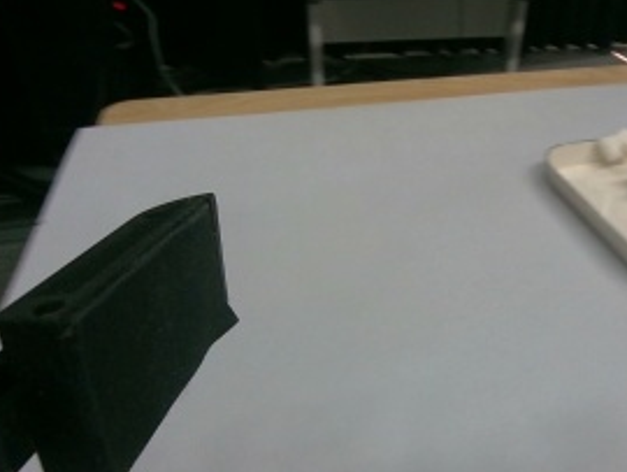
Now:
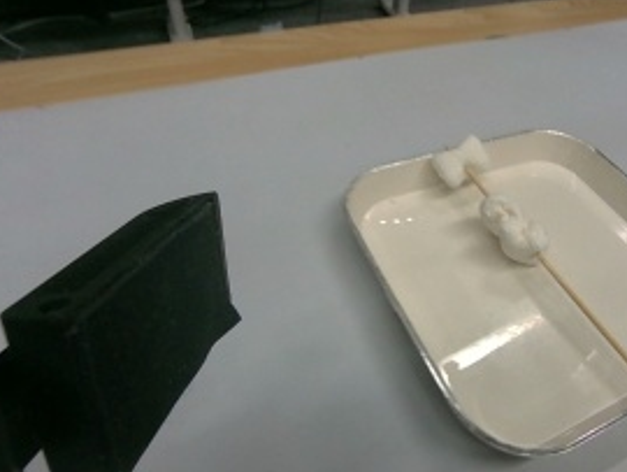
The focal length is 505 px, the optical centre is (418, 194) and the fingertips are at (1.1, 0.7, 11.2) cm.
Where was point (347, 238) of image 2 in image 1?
[544, 185]
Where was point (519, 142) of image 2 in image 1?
out of view
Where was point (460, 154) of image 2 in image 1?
[618, 138]
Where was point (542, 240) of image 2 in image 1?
out of view
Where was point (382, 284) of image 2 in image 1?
[578, 206]
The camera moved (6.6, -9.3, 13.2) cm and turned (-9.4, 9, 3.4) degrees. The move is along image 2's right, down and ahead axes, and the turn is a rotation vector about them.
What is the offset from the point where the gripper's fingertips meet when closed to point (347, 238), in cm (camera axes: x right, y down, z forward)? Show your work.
Match in image 1: (544, 185)
Lens distortion: small
Without the rotation = (544, 185) rotated by (9.4, -9, -3.4) degrees = (460, 97)
Shift in y = 97 - 238 = -141 px
Pixels from centre = 97 - 194 = -97 px
Depth = (focal length * move down - pixels from centre * move ahead) / shift = (505 * (-9.3) - (-97) * 13.2) / (-141) = (-4696.5 - (-1280.4)) / (-141) = -3416.1 / (-141) = 24.2 cm
Right of the camera = (x - centre x) * depth / focal length = (347 - 418) * 24.2 / 505 = -3.4 cm
Down from the camera = (y - centre y) * depth / focal length = (238 - 194) * 24.2 / 505 = 2.1 cm
From the fingertips = (right, down, depth) - fingertips = (-3.4, 2.1, 24.2) - (1.1, 0.7, 11.2) = (-4.5, 1.4, 13.0) cm
Between the fingers? no
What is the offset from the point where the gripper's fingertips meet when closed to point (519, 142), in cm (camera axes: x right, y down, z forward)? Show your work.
Match in image 1: out of view, so can't triangulate
Estimated depth ~ 28.5 cm
Right of the camera = (x - centre x) * depth / focal length = (519 - 418) * 28.5 / 505 = 5.7 cm
Down from the camera = (y - centre y) * depth / focal length = (142 - 194) * 28.5 / 505 = -2.9 cm
From the fingertips = (right, down, depth) - fingertips = (5.7, -2.9, 28.5) - (1.1, 0.7, 11.2) = (4.6, -3.6, 17.3) cm
Between the fingers? no
